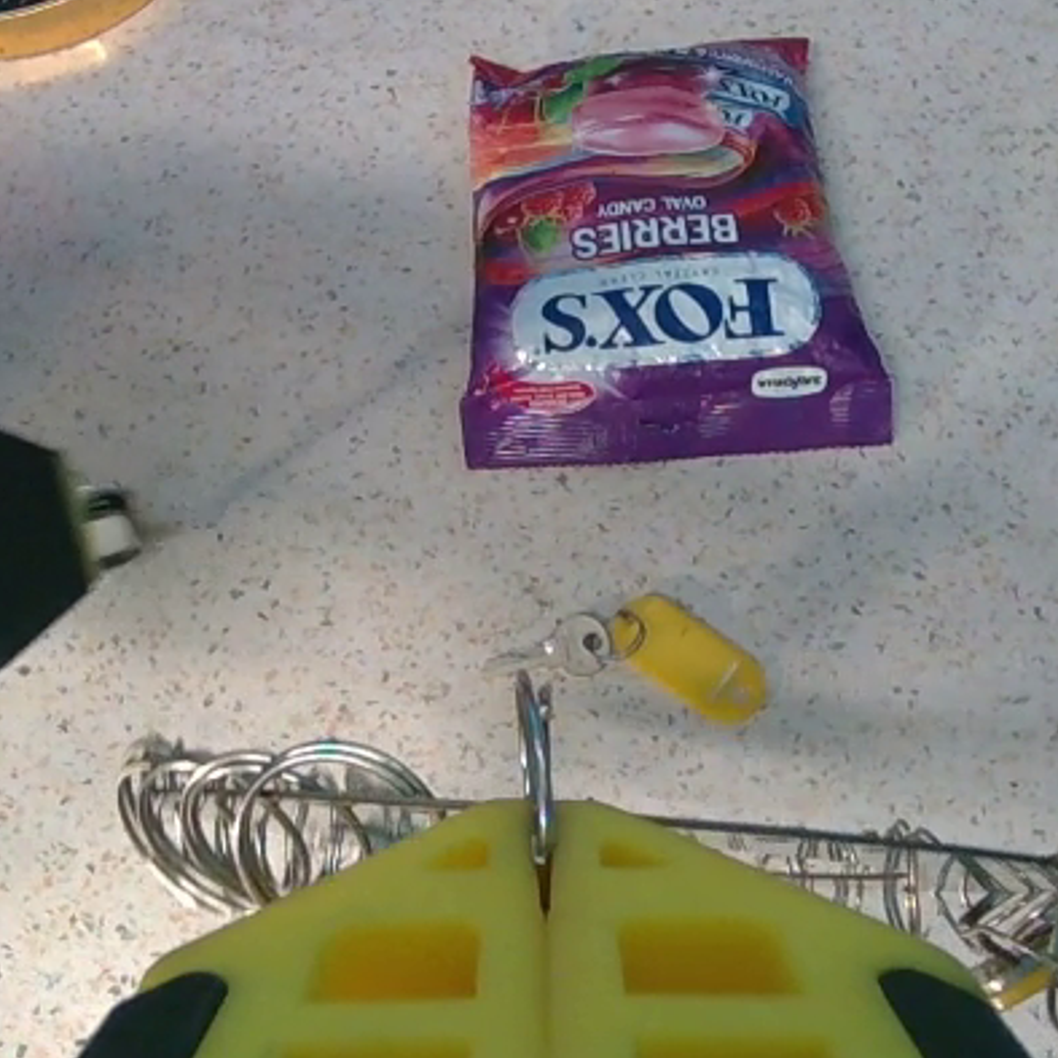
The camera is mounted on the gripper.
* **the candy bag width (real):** 12 cm
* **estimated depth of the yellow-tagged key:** 31 cm
